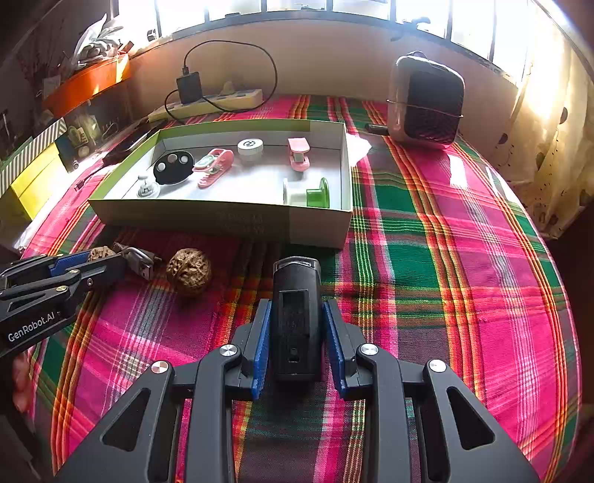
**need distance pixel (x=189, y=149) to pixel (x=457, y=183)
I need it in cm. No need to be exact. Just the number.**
35

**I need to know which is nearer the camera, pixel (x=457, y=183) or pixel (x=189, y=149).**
pixel (x=457, y=183)

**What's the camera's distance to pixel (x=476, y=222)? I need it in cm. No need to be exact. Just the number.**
18

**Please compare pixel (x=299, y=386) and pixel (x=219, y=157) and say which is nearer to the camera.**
pixel (x=299, y=386)

